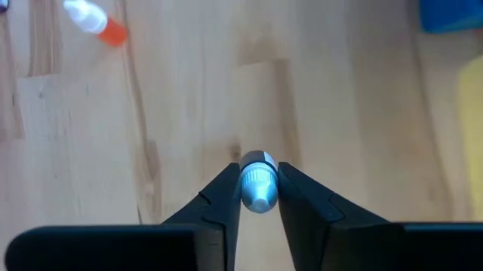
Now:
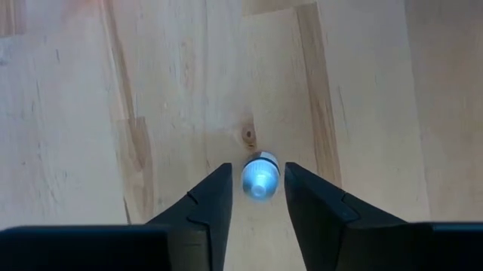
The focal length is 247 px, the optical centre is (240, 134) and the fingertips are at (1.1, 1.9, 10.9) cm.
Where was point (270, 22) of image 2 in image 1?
[254, 71]
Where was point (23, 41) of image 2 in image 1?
[59, 79]
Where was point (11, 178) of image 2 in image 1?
[44, 187]
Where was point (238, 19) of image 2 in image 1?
[231, 68]
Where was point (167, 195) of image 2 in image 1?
[172, 202]
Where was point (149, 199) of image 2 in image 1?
[158, 205]
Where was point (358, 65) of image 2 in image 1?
[318, 104]
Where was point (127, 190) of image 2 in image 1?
[140, 198]
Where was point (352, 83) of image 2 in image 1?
[313, 117]
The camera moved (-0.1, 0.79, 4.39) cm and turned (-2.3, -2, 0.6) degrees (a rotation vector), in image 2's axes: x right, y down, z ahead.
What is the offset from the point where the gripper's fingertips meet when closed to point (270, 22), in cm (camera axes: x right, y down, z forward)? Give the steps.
Match in image 1: (254, 71)
Lens distortion: small
With the camera's turn undone = (254, 71) rotated by (2.3, 2, -0.6) degrees = (262, 60)
Parallax in y = 60 - 22 = 38 px
Pixels from centre = 60 - 134 = -74 px
Depth = (focal length * move down - pixels from centre * move ahead) / parallax = (247 * 0.79 - (-74) * 4.39) / 38 = (195.13 - (-324.86)) / 38 = 519.99 / 38 = 13.7 cm
Right of the camera = (x - centre x) * depth / focal length = (270 - 240) * 13.7 / 247 = 1.7 cm
Down from the camera = (y - centre y) * depth / focal length = (22 - 134) * 13.7 / 247 = -6.2 cm
Offset = (right, down, depth) - fingertips = (1.7, -6.2, 13.7) - (1.1, 1.9, 10.9) = (0.6, -8.1, 2.8) cm
Between the fingers? no
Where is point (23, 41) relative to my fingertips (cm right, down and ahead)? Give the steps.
Match in image 1: (59, 79)
Lens distortion: small
With the camera's turn undone = (59, 79) rotated by (2.3, 2, -0.6) degrees = (70, 72)
Parallax in x = 70 - 23 = 47 px
Pixels from centre = 70 - 240 = -170 px
Depth = (focal length * move right - pixels from centre * move ahead) / parallax = (247 * (-0.1) - (-170) * 4.39) / 47 = (-24.7 - (-746.3)) / 47 = 721.6 / 47 = 15.4 cm
Right of the camera ~ -13.7 cm
Down from the camera ~ -5.9 cm
Offset = (right, down, depth) - fingertips = (-13.7, -5.9, 15.4) - (1.1, 1.9, 10.9) = (-14.8, -7.8, 4.5) cm
Between the fingers? no
